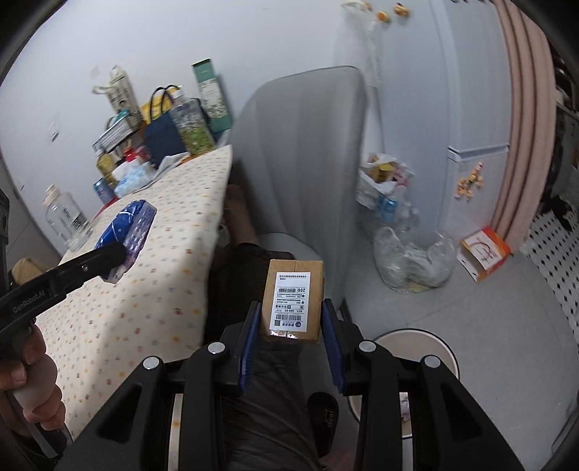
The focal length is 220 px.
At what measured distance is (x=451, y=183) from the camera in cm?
65.0

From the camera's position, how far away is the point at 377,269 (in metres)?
0.954

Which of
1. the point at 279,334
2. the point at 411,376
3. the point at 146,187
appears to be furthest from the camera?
the point at 146,187

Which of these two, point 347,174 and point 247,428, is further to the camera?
point 347,174

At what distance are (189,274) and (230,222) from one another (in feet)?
1.326

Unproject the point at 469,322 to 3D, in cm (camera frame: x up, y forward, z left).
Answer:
(-31.8, 68.2, -77.3)

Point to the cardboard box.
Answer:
[293, 301]

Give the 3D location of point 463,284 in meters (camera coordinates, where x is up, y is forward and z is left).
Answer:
(-0.171, 0.807, -0.827)

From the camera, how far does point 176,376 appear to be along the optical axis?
6.3 cm

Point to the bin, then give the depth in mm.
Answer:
(440, 342), 361 mm

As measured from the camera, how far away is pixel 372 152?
1068 millimetres

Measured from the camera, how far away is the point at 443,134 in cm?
57.5

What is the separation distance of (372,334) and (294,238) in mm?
516

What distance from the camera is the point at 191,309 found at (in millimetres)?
227

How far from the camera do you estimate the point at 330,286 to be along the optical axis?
0.467 meters

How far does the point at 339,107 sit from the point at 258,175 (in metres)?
0.361

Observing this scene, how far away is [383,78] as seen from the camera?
714mm

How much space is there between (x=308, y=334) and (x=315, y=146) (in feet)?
1.334

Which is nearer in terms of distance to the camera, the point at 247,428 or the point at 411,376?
the point at 411,376
